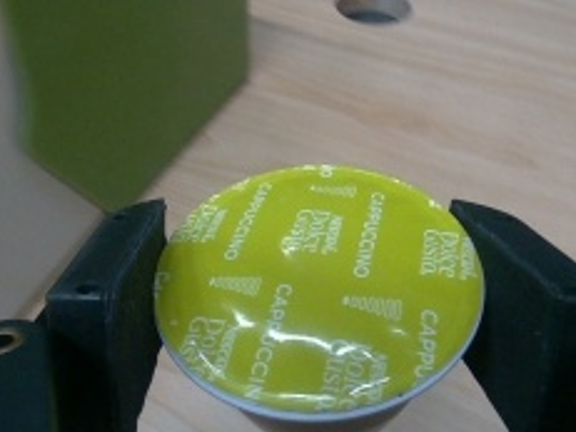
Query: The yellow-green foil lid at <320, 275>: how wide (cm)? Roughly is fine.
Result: 5
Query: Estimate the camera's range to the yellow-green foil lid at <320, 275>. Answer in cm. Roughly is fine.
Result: 8
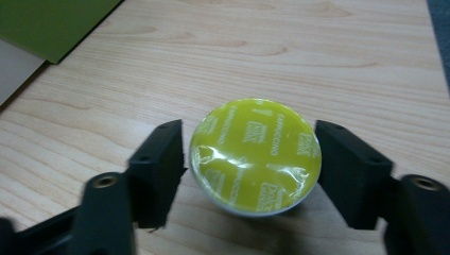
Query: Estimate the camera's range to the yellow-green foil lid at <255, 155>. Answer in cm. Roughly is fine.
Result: 8
